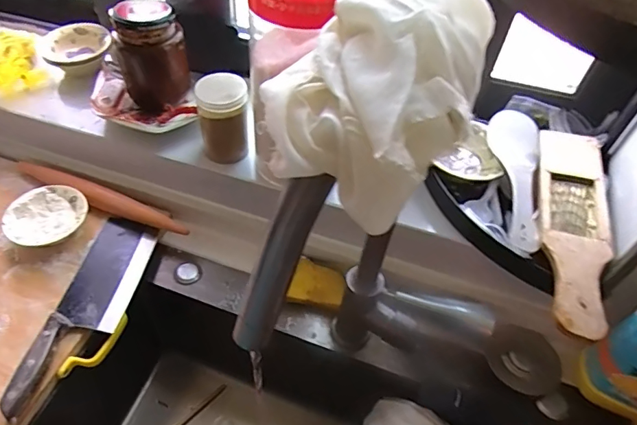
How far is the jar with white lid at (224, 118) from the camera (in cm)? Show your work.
Endpoints: (216, 72), (233, 163)
Physical span ≈ 12.3 cm
Span in the image = √((233 − 216)² + (163 − 72)²) = 93 px
Focal length ≈ 450 px
Distance from the camera = focal length × physical span ÷ span in the image = 450 × 12.3 ÷ 93 = 59.5 cm
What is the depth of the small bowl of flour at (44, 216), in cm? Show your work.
Endpoints: (5, 236), (84, 196)
Physical span ≈ 12.9 cm
Span in the image = √((84 − 5)² + (236 − 196)²) = 89 px
Distance from the camera = focal length × physical span ÷ span in the image = 450 × 12.9 ÷ 89 = 65.2 cm
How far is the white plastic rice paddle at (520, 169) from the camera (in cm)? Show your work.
Endpoints: (512, 110), (517, 248)
Physical span ≈ 16.4 cm
Span in the image = √((517 − 512)² + (248 − 110)²) = 138 px
Distance from the camera = focal length × physical span ÷ span in the image = 450 × 16.4 ÷ 138 = 53.5 cm
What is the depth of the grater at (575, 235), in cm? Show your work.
Endpoints: (568, 133), (581, 338)
Physical span ≈ 22.7 cm
Span in the image = √((581 − 568)² + (338 − 133)²) = 205 px
Distance from the camera = focal length × physical span ÷ span in the image = 450 × 22.7 ÷ 205 = 49.8 cm
